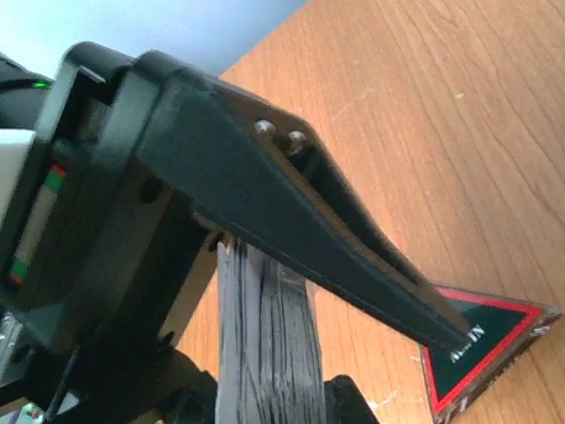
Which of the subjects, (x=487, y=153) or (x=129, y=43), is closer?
(x=487, y=153)

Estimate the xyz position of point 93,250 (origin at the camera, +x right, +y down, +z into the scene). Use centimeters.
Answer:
(-4.2, 0.8, 10.6)

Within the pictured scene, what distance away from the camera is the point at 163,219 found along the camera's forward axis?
0.427ft

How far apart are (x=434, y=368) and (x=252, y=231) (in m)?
0.147

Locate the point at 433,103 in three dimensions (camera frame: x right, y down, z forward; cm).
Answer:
(9.0, -6.5, 28.9)

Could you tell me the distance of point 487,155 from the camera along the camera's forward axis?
0.811 ft

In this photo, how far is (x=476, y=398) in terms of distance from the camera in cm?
19.6

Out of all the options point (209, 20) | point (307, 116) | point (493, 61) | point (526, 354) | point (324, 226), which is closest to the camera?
point (324, 226)

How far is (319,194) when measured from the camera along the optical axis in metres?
0.102

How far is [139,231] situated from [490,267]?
16.6cm

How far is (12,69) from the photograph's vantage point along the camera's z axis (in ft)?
0.495

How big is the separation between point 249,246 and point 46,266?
1.88 inches

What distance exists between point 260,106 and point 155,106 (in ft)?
0.072

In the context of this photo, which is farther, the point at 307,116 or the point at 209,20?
the point at 209,20

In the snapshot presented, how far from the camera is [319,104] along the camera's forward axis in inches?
14.47

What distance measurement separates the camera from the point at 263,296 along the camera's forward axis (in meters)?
0.092

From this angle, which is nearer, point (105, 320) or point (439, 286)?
point (105, 320)

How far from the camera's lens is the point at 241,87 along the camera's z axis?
0.467 m

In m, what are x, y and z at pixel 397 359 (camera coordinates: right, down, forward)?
(0.055, 0.071, 0.229)

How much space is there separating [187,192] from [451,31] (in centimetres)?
26.9

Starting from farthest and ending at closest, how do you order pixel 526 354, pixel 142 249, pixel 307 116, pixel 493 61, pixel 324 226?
pixel 307 116, pixel 493 61, pixel 526 354, pixel 142 249, pixel 324 226

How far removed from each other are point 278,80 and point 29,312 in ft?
1.140

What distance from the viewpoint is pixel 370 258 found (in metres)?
0.093
